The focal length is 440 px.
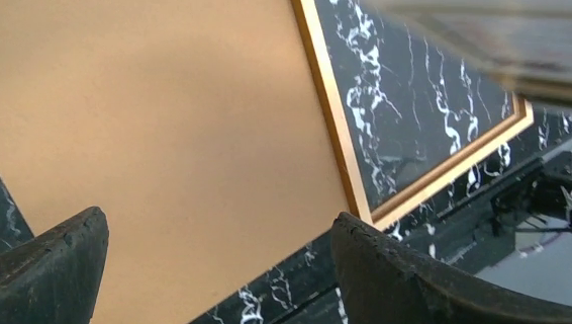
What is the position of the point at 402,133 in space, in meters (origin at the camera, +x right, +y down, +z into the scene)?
(0.139, -0.035, 0.556)

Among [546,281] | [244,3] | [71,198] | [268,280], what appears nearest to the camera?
[71,198]

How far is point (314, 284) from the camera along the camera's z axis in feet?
1.703

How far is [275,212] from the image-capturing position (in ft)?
1.520

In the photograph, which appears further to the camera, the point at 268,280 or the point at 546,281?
the point at 546,281

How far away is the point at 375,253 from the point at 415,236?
1.728 ft

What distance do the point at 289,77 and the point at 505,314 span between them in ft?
1.293

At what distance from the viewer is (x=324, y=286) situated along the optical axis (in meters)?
0.529

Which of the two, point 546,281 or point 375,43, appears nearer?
point 375,43

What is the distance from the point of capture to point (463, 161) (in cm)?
61.0

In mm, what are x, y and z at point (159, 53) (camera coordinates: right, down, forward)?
(-109, -94, 365)

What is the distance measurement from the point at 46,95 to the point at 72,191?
8.1 cm

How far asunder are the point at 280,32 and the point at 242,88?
67 millimetres

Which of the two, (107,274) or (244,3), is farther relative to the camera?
(244,3)

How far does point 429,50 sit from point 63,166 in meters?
0.438

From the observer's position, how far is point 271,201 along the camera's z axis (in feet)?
1.501

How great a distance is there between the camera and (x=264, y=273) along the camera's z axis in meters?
0.474

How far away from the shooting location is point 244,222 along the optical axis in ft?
1.454

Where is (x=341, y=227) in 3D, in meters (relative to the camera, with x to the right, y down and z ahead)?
(0.017, 0.020, 0.141)

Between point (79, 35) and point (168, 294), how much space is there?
0.809 feet

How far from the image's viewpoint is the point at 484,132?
2.129ft

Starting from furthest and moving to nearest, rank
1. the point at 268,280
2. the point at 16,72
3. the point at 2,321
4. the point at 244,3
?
the point at 268,280, the point at 244,3, the point at 16,72, the point at 2,321

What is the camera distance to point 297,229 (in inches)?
19.06
